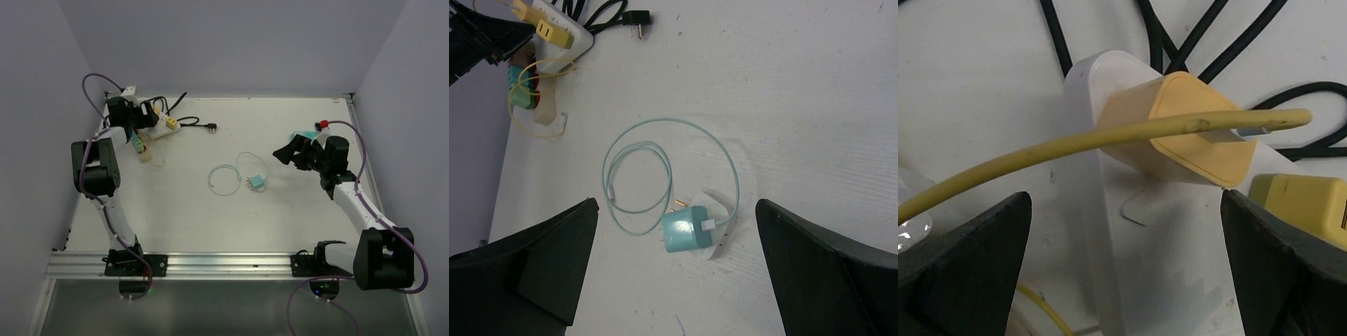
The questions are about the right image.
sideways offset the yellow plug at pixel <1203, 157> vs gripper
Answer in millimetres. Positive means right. +26
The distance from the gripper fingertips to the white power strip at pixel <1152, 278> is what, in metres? 0.039
